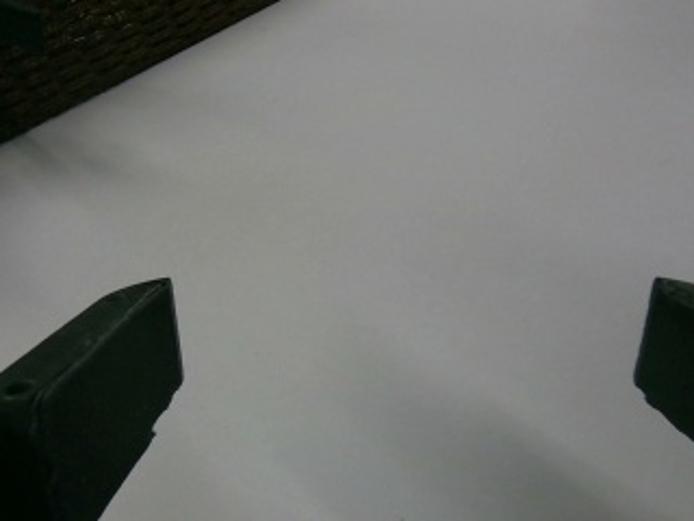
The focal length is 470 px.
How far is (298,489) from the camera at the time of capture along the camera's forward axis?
134 millimetres

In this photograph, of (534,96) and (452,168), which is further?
(534,96)

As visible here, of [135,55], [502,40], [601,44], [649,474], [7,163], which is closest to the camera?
[649,474]

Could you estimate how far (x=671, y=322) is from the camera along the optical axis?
0.251 feet

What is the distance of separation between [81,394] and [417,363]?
0.108 metres

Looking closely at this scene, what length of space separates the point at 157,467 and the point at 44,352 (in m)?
0.099

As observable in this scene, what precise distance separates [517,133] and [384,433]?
161 mm

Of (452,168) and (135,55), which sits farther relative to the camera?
(135,55)

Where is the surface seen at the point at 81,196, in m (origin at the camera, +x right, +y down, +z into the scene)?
(-0.153, -0.037, 0.276)

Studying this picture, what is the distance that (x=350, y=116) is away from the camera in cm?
27.3

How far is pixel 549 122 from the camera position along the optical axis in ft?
0.749

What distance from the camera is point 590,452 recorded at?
0.402ft

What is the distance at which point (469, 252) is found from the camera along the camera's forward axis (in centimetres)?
18.1

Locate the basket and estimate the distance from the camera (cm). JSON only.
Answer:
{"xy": [68, 55], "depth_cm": 36.3}

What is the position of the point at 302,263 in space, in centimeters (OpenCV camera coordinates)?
(-1.8, 0.1, 19.7)

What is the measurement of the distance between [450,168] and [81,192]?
0.698 feet

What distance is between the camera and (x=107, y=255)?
0.229 m

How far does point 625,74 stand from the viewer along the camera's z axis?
0.799ft
